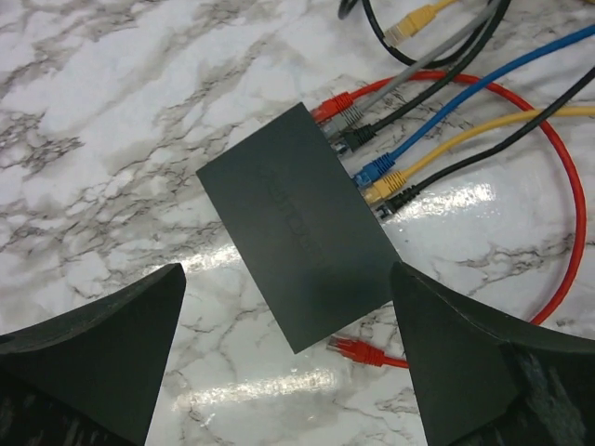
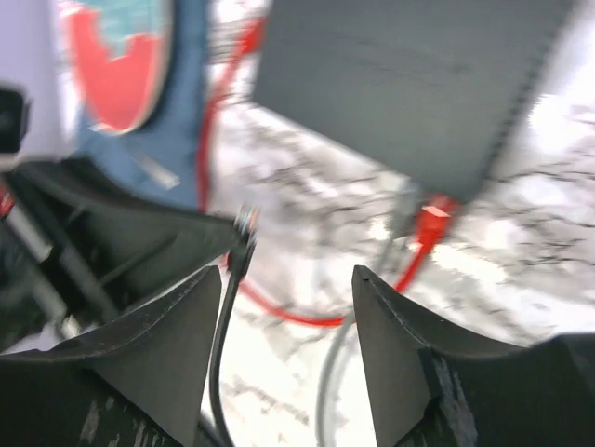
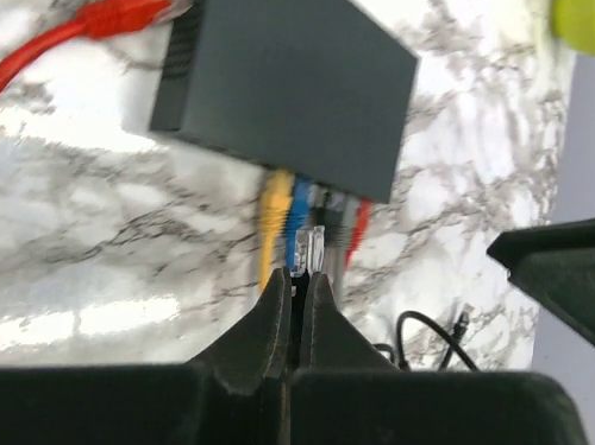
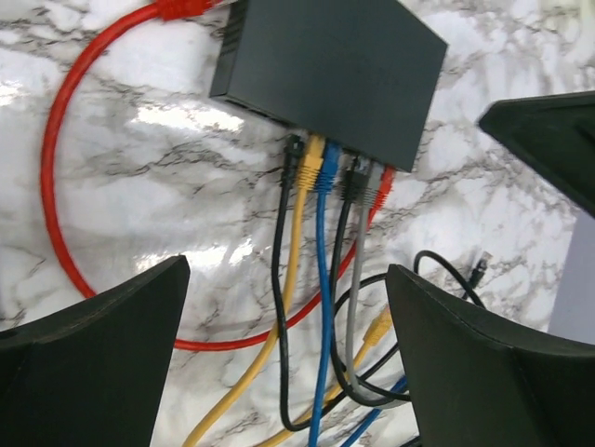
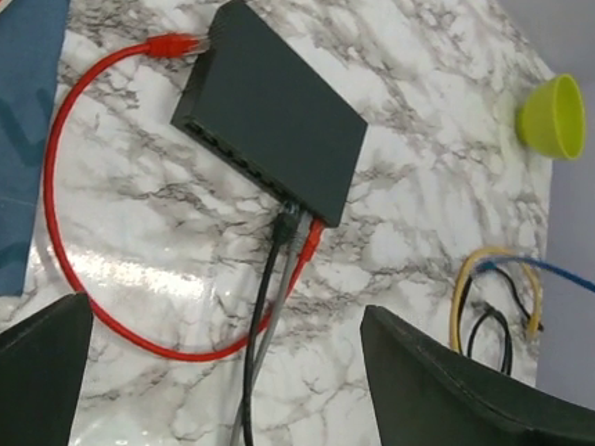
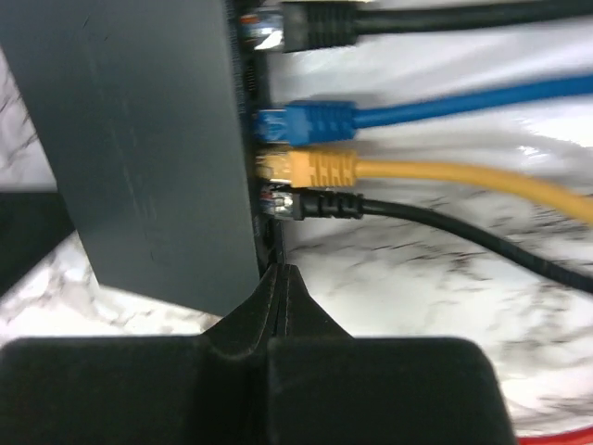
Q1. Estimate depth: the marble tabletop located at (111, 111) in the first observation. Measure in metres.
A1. Maybe 0.335 m.

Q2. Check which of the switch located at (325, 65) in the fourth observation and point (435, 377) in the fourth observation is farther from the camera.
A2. The switch located at (325, 65) in the fourth observation is farther.

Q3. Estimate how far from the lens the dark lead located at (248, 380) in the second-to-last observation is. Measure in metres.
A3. Estimated at 0.368 m.

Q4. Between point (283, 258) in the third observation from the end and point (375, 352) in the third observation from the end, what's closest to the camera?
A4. point (283, 258) in the third observation from the end

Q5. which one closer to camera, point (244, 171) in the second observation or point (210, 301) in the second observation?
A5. Point (210, 301) in the second observation is nearer.

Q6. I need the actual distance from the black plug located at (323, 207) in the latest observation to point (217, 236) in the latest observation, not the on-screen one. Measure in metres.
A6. About 0.044 m.

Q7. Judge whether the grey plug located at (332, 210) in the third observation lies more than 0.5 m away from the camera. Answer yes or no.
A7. No

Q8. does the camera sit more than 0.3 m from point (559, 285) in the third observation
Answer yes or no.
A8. No

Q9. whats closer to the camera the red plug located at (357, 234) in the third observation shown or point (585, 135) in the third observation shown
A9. Closer: the red plug located at (357, 234) in the third observation shown

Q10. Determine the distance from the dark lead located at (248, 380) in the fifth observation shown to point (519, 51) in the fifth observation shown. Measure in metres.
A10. Looks like 0.637 m.

